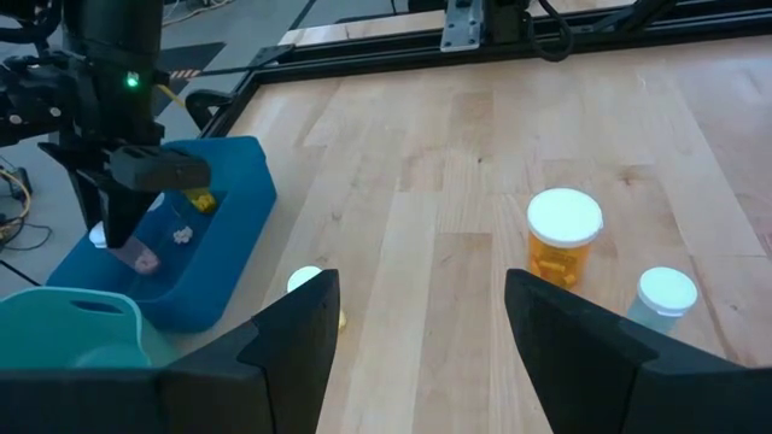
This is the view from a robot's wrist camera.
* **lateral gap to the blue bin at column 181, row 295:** 16.3 cm left
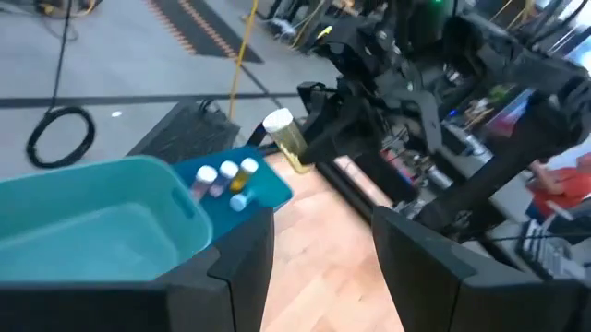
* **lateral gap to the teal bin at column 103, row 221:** 24.9 cm left
